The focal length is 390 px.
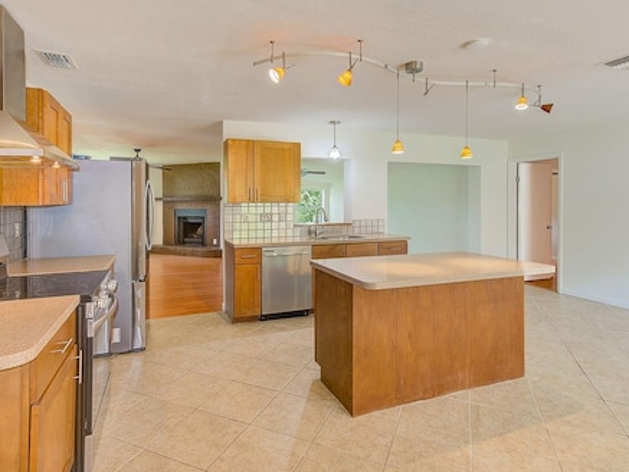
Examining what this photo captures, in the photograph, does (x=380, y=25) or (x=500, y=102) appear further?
(x=500, y=102)

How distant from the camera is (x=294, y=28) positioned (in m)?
2.12

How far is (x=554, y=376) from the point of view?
3.04 meters

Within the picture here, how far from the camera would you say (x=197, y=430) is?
90.8 inches

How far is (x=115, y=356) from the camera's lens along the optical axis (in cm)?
335

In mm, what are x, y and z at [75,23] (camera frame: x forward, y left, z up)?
(2063, 1346, 1197)

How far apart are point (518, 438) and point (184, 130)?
4.96 m

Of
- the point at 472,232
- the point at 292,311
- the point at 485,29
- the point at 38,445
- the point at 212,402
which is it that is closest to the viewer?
the point at 38,445

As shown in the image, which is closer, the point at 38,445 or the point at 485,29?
the point at 38,445

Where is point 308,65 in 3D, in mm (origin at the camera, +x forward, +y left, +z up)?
(2727, 46, 1247)

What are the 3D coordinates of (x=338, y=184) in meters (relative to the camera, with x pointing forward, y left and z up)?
(8.44, -0.52, 1.15)

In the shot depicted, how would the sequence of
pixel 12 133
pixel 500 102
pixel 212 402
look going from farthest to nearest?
pixel 500 102, pixel 212 402, pixel 12 133

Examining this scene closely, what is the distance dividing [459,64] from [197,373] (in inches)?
119

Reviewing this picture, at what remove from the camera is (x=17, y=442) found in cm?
129

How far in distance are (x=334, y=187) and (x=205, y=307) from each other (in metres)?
4.49

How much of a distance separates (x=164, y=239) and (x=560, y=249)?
839 cm

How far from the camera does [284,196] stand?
4.57 m

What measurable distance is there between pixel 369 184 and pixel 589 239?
299cm

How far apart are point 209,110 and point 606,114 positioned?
4417 millimetres

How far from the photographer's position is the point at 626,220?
4.78 meters

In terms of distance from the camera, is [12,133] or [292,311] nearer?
[12,133]

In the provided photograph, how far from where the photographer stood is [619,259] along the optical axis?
193 inches

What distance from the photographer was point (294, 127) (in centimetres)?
485
